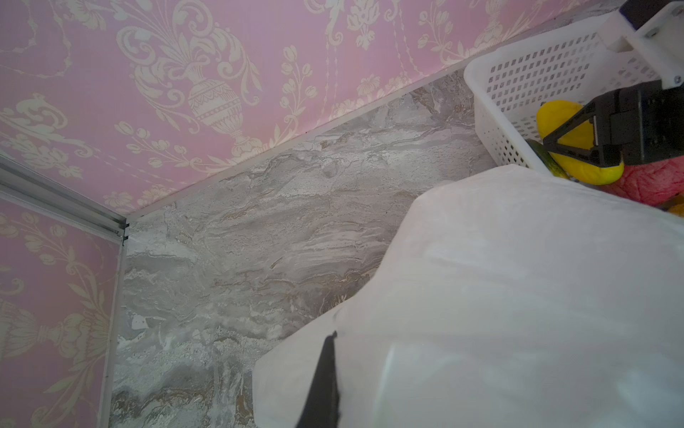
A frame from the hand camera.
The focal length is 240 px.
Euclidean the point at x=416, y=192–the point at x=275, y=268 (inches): 10.0
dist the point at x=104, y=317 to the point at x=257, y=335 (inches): 13.1
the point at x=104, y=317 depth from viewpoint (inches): 17.3
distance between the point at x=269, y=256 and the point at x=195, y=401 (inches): 7.8
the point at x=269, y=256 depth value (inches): 15.4
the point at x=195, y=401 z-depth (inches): 12.5
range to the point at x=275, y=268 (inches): 14.9
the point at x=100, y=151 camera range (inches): 16.0
